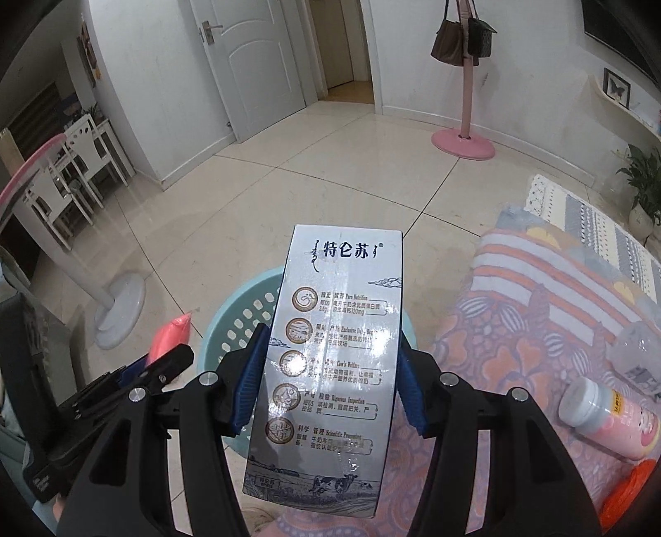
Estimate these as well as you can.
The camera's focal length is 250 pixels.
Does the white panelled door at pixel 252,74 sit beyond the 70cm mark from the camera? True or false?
True.
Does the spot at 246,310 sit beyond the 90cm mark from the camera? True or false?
False.
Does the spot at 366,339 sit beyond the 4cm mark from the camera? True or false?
True.
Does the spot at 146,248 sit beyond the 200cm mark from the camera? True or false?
False.
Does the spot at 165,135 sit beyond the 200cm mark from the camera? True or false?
False.
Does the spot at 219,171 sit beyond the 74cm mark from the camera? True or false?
True.
